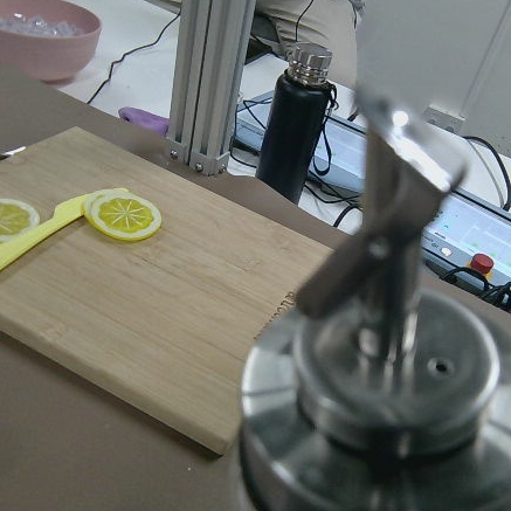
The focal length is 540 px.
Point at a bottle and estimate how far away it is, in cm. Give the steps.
Position in the image: (302, 95)
Endpoints: (271, 113), (321, 128)
Span in the image = sqrt((321 - 271)^2 + (128 - 113)^2) = 52 px
True span: about 6.7 cm
Depth = focal length * true span / span in the image = 540 * 6.7 / 52 = 69.6 cm
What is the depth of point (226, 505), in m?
0.328
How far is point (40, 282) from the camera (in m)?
0.402
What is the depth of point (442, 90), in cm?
233.0
